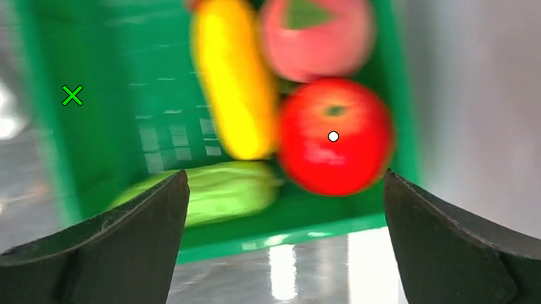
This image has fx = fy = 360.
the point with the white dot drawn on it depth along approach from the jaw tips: 0.057 m
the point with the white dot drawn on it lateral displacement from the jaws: 0.030 m to the right
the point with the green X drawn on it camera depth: 0.254 m
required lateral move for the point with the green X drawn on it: left
